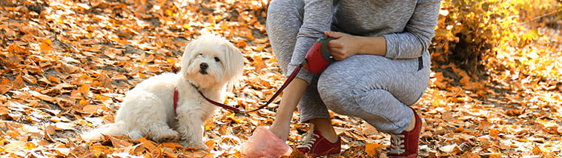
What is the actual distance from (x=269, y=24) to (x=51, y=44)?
7.38ft

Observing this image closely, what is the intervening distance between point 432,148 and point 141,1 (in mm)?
4139

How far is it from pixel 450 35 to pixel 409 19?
261cm

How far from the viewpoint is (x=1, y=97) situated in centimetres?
296

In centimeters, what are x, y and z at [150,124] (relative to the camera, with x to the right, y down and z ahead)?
(-68, 24, 270)

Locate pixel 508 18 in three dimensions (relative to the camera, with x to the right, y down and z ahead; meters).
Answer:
(2.45, -0.65, 5.43)

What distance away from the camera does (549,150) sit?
3.21 m

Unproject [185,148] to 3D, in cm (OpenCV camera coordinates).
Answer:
(-48, 35, 263)

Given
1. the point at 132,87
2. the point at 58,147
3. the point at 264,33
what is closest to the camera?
the point at 58,147

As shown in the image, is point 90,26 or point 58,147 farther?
point 90,26

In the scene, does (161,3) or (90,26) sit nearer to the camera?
(90,26)

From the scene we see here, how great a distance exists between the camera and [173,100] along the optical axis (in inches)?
113

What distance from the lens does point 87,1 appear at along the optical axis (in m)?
5.86

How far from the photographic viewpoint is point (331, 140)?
2.75m

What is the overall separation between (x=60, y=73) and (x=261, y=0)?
3.53 m

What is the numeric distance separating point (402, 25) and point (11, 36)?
314 cm

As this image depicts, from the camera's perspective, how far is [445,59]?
560cm

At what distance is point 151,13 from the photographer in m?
5.93

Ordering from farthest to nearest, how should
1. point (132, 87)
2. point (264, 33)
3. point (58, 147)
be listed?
point (264, 33) → point (132, 87) → point (58, 147)

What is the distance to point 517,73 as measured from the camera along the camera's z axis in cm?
586

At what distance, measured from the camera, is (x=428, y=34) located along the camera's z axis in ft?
8.74

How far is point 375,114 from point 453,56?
11.4 ft

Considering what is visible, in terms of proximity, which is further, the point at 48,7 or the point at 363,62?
the point at 48,7
